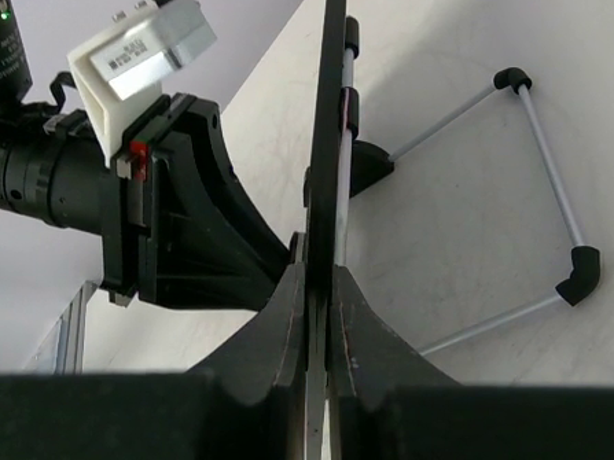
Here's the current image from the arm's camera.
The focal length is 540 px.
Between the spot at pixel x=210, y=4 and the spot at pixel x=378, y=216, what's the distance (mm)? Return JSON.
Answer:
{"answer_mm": 504}
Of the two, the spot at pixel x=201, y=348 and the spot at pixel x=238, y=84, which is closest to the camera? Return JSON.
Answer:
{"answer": "spot at pixel x=201, y=348"}
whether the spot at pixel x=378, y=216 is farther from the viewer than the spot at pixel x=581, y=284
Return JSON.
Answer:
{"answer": true}
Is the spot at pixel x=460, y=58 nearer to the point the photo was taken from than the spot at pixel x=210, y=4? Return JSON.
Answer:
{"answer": true}
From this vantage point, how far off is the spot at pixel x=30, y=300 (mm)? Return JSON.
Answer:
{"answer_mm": 837}
